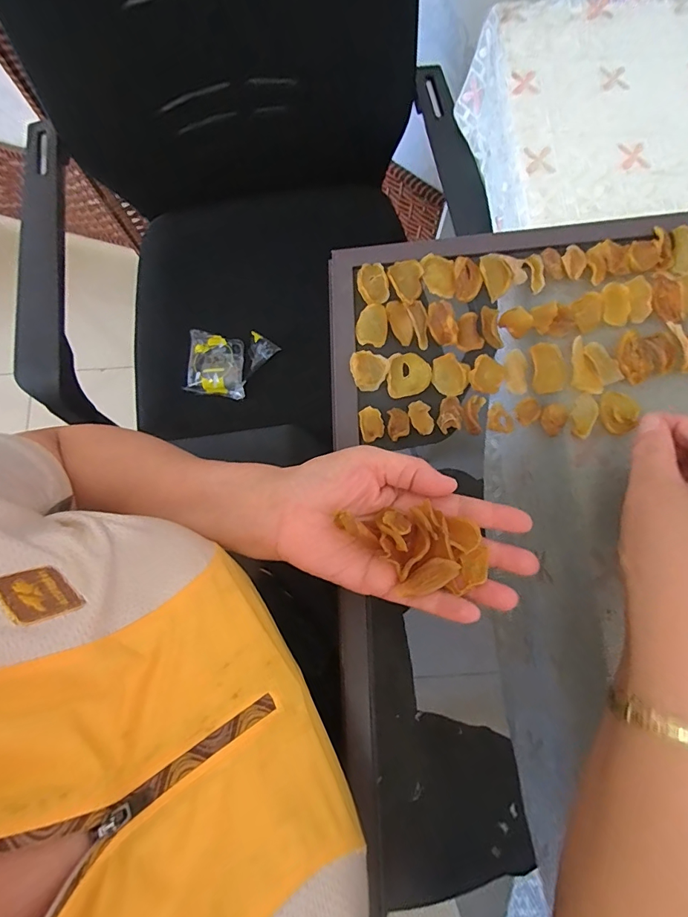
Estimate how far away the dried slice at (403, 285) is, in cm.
34.6
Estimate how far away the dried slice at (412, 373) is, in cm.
33.7
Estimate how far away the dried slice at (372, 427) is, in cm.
33.0
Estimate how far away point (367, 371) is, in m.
0.33
